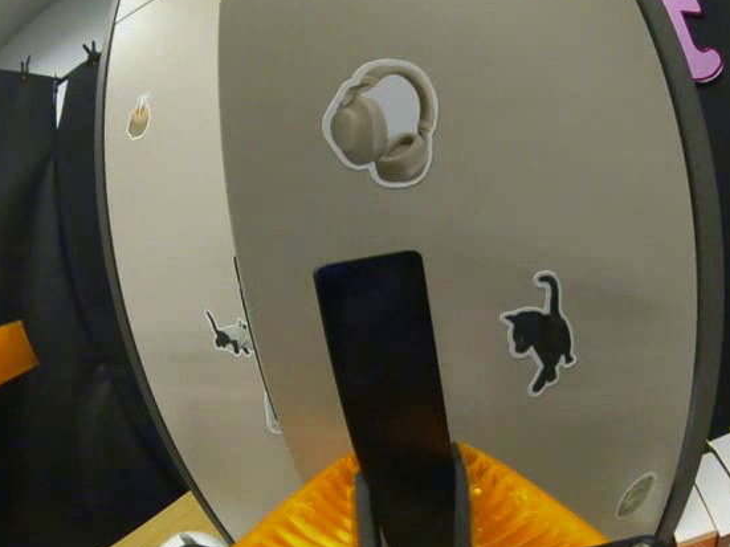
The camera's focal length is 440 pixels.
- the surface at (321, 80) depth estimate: 9.2 centimeters
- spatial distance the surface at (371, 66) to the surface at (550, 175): 5.4 centimeters
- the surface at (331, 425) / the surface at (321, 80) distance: 10.2 centimeters
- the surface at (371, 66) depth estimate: 9.0 centimeters
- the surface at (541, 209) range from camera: 9.7 centimeters
